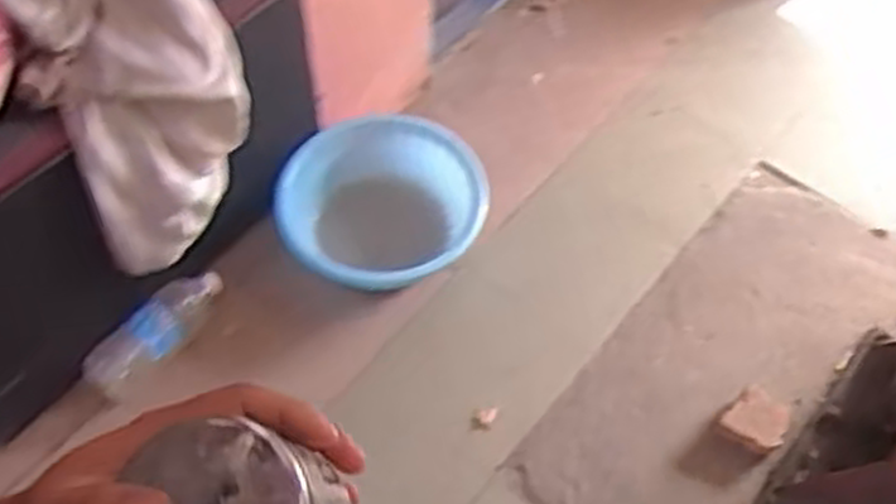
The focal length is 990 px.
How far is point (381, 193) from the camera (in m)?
1.817
